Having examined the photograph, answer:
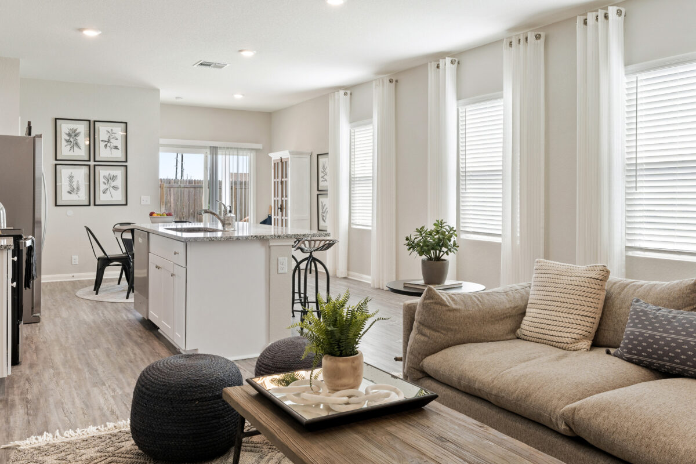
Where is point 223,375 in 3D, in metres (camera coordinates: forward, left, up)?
(2.38, 0.54, -0.63)

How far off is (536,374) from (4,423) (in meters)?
2.47

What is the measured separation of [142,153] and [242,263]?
4.70 meters

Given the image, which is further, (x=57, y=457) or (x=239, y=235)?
(x=239, y=235)

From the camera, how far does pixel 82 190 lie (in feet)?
24.4

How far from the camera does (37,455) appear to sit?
230cm

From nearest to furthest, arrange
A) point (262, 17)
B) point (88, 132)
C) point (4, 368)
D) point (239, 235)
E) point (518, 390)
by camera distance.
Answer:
point (518, 390) → point (4, 368) → point (239, 235) → point (262, 17) → point (88, 132)

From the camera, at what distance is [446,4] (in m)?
4.39

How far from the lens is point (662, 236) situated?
4.03 metres

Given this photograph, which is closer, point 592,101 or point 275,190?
point 592,101

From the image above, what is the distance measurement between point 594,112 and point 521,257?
4.51 feet

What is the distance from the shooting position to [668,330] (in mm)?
2125

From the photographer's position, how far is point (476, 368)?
2.26 meters

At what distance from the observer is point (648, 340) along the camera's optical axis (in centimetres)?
217

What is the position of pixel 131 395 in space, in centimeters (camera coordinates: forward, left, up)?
(305, 121, -91)

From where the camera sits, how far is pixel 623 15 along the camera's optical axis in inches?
163

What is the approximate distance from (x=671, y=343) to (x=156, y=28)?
4.79m

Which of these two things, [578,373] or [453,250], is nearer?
[578,373]

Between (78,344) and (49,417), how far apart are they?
4.98 feet

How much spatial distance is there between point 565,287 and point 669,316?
1.62 feet

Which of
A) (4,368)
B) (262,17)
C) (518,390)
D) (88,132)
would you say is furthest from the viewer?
(88,132)

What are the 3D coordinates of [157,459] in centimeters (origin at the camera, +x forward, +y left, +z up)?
(229, 80, -95)

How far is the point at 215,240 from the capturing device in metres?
3.67
